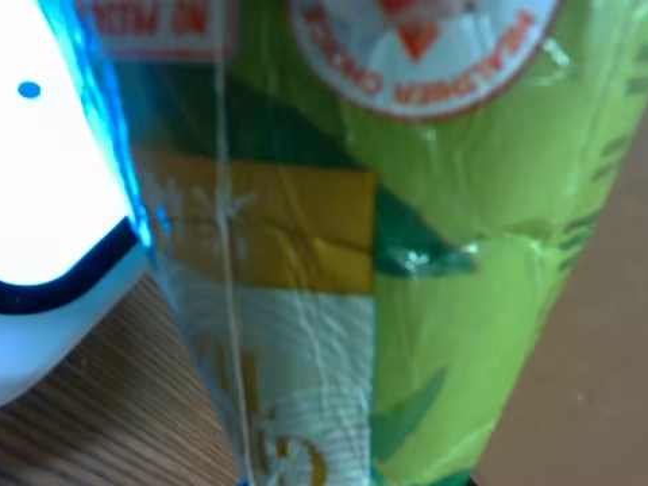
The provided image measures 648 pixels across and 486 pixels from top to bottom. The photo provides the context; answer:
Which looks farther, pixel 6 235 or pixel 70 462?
pixel 70 462

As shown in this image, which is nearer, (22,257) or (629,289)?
(22,257)

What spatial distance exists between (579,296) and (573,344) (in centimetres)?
4.1

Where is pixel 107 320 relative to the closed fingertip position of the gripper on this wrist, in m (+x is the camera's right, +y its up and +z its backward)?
(-0.088, 0.005, -0.075)

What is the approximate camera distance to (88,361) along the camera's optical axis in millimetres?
163

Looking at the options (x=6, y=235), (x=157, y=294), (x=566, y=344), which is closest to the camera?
(x=6, y=235)

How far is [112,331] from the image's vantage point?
17.0cm

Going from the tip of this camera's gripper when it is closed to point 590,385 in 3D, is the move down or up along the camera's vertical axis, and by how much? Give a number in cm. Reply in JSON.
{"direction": "down", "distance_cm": 5.0}

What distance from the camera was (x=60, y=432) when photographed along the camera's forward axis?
155mm

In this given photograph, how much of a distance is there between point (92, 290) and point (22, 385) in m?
0.025

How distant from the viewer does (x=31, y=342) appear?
0.098m

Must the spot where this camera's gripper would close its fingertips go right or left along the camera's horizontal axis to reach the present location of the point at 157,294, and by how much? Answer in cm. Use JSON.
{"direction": "left", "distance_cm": 7.5}

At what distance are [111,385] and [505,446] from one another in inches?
12.24

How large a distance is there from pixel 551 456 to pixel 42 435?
0.335m

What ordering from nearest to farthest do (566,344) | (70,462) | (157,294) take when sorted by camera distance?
1. (70,462)
2. (157,294)
3. (566,344)

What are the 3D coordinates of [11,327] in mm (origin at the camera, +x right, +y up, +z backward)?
(-64, -17, -94)

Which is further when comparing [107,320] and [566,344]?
[566,344]

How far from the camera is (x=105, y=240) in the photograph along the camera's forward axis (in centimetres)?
10.4

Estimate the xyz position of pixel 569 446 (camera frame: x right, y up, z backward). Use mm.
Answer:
(179, -148, -304)

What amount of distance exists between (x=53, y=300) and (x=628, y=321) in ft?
0.762

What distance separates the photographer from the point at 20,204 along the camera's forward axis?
0.308 feet

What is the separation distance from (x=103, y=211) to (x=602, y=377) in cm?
26.2

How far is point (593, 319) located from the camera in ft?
0.694

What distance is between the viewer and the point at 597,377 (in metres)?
0.239

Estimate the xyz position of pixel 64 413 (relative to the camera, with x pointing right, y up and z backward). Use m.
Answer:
(-0.089, -0.059, -0.157)

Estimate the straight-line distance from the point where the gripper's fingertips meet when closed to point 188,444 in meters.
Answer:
0.124

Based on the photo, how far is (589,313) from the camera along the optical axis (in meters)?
0.210
